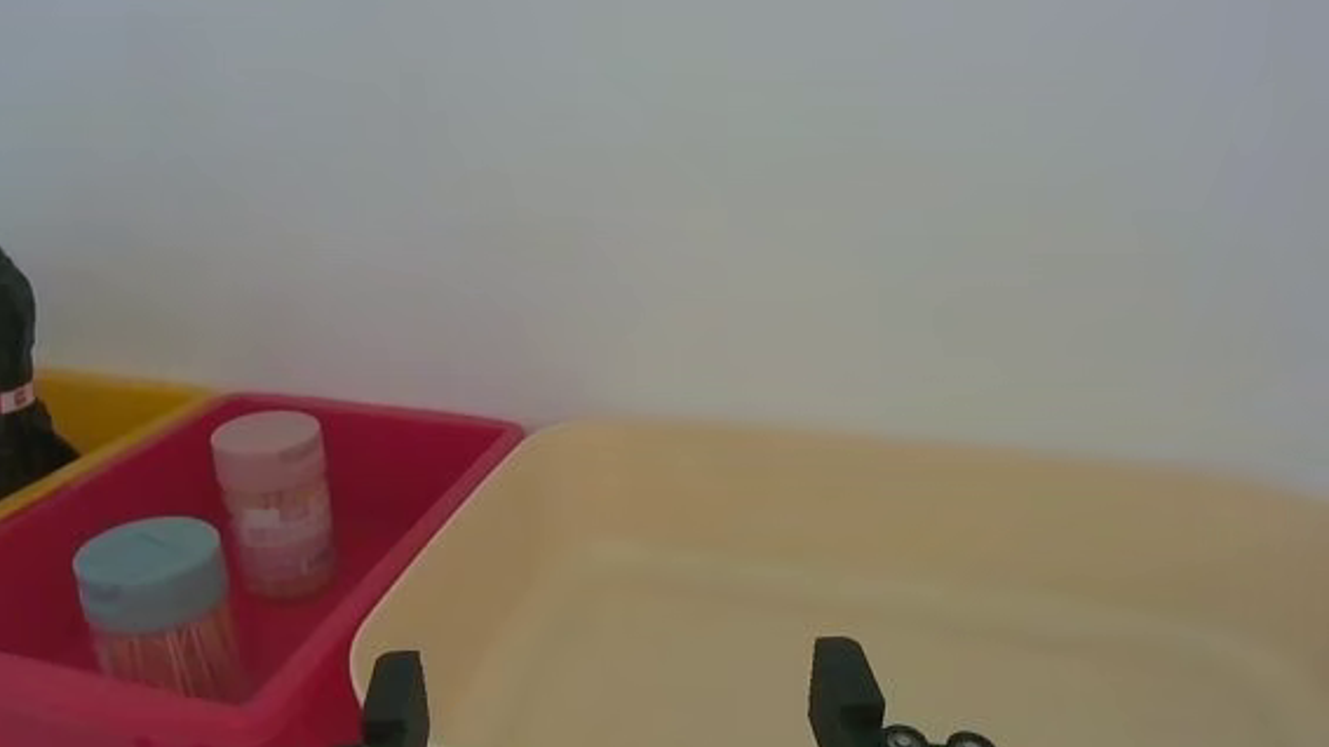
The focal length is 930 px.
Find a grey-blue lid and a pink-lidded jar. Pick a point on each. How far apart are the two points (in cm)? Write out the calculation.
Grey-blue lid: at (151, 576), depth ≈ 31.6 cm
Pink-lidded jar: at (266, 454), depth ≈ 41.4 cm
Difference across the image ≈ 4.4 cm
Depth difference = 41.4 - 31.6 = 9.8 cm
Distance = √(difference across the image² + depth difference²) = √(4.4² + 9.8²) = 10.7 cm
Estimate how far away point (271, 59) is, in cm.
44.7
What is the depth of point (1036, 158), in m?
0.369
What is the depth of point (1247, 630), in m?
0.393
